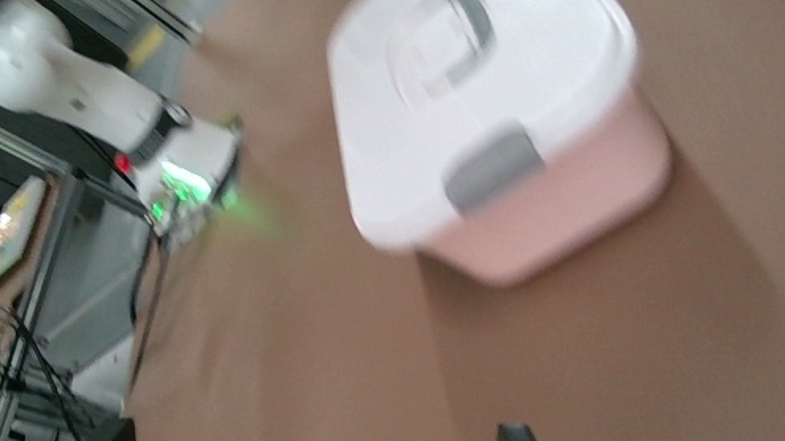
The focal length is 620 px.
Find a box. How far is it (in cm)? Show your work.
Pixel: (486, 130)
Edge pixels: (345, 173), (618, 2)
Size in pixels = √((618 − 345)² + (173 − 2)²) = 322 px
Actual size ≈ 23.7 cm
Depth = focal length × actual size / size in pixels = 620 × 23.7 / 322 = 45.6 cm
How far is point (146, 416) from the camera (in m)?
0.850
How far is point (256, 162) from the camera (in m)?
0.987
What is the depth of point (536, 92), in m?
0.402
